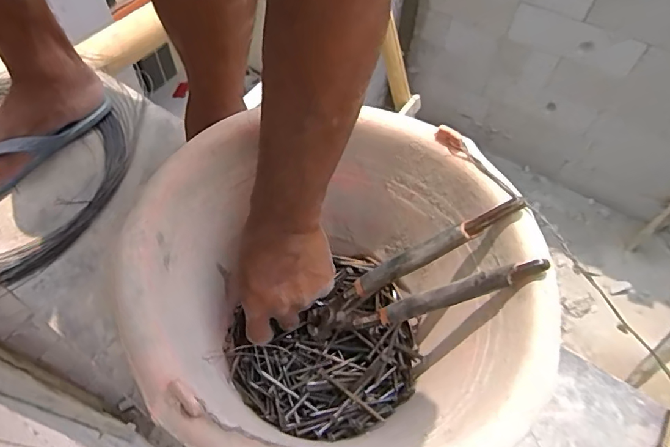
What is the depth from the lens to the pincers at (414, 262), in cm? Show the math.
Opposite edges: (309, 330), (516, 196)
True size across the line of sight: about 20.1 cm
Size in the image = sqrt((516 - 309)^2 + (330 - 196)^2) = 247 px
Focal length: about 470 px
Distance = focal length * true size / size in the image = 470 * 20.1 / 247 = 38.2 cm
